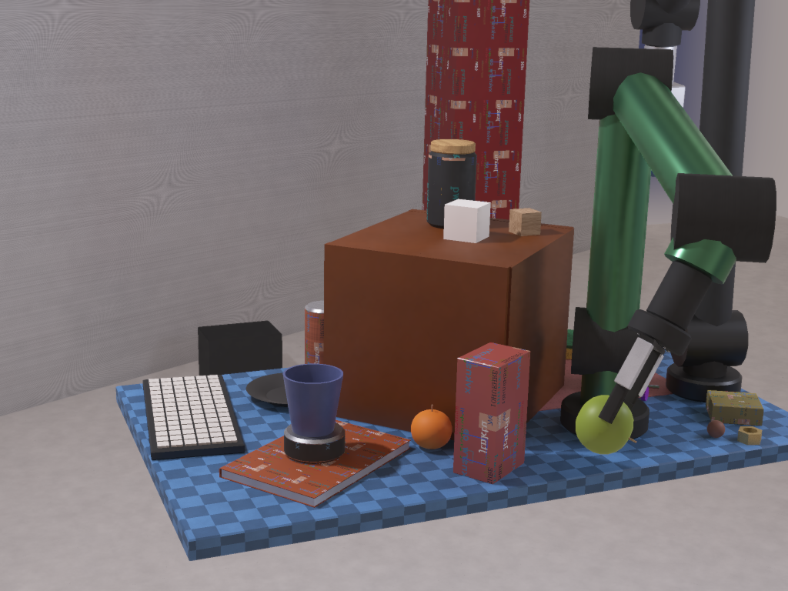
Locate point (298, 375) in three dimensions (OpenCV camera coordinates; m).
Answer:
(-0.133, 0.111, 1.567)

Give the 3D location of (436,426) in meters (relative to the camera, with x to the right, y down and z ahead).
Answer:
(0.061, 0.186, 1.594)

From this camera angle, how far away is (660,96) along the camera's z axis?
1.48m

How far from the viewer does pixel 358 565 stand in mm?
2987

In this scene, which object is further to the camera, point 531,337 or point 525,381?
point 531,337

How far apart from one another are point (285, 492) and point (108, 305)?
9.499ft

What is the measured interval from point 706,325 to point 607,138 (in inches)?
16.32

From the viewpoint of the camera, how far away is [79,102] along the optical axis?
12.905 feet

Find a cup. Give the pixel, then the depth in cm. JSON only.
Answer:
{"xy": [312, 398], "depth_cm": 150.5}

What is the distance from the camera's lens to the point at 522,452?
1.57m

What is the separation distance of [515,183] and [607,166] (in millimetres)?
2252

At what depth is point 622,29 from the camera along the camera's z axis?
6.46m

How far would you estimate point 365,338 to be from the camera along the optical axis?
1.68m

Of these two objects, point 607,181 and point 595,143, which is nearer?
point 607,181

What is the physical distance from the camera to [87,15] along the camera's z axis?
3.89 m

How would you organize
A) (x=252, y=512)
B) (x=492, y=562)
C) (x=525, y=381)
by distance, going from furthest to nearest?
(x=492, y=562) > (x=525, y=381) > (x=252, y=512)

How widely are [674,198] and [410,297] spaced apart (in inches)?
16.65

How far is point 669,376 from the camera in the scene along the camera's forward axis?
1.86m

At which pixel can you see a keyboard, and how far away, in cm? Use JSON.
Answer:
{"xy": [190, 418], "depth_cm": 167.1}
